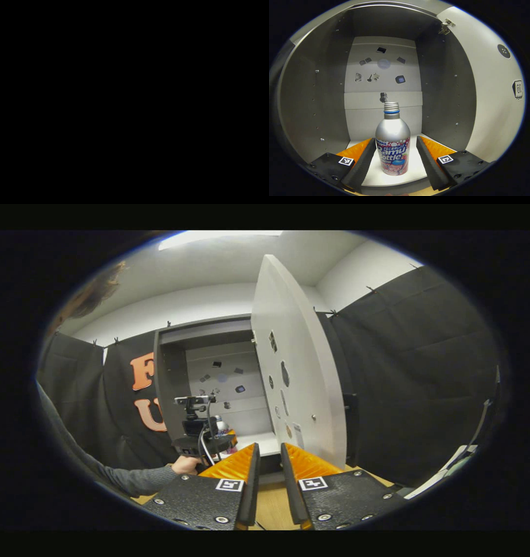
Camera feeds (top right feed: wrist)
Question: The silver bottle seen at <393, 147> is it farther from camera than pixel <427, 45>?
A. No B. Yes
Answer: A

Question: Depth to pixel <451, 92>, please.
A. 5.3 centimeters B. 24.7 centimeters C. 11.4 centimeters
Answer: B

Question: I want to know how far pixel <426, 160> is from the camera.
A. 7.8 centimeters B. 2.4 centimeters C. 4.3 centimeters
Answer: A

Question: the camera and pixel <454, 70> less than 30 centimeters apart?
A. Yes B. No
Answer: A

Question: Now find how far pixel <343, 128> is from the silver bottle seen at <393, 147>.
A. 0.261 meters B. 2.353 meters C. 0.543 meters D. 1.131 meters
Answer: A

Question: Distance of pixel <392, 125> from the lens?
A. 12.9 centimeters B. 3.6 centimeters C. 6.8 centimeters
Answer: A

